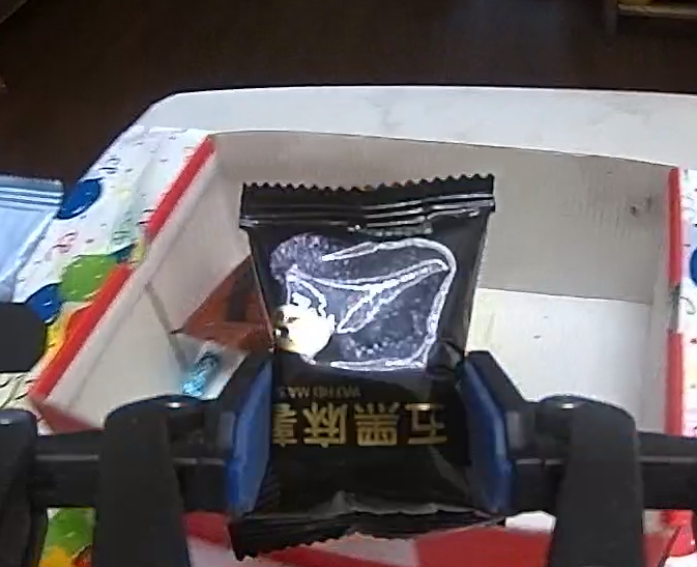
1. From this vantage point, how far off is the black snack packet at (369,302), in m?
About 0.14 m from the camera.
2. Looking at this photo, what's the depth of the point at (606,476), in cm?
It's about 8 cm away.
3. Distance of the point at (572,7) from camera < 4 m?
yes
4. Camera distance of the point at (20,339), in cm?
About 18 cm.
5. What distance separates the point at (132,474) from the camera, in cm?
Somewhere near 8 cm.
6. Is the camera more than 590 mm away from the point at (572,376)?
no
